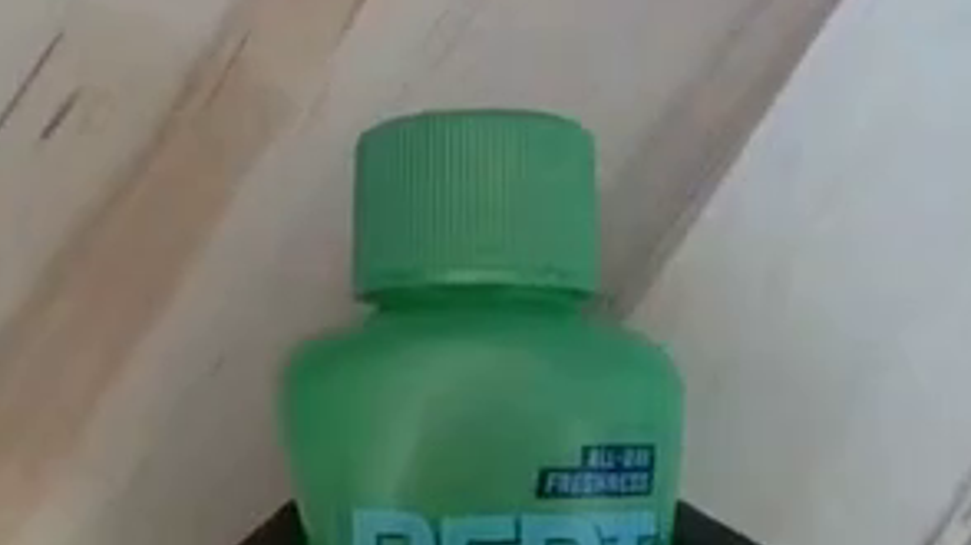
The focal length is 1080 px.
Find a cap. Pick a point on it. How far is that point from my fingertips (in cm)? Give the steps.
Where the fingertips would meet: at (496, 539), depth: about 10.9 cm
Cap: at (477, 176), depth: about 8.5 cm
Forward = object depth - fingertip depth = 8.5 - 10.9 = -2.4 cm
Right of the fingertips: about -0.4 cm
Down from the fingertips: about -3.3 cm
Total distance = sqrt(forward^2 + right^2 + down^2) = sqrt((-2.4)^2 + (-0.4)^2 + (-3.3)^2) = 4.1 cm
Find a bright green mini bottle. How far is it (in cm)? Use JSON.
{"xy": [483, 407], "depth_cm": 8.1}
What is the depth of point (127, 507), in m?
0.113
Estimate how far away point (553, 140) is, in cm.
8.7
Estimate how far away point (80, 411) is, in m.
0.113
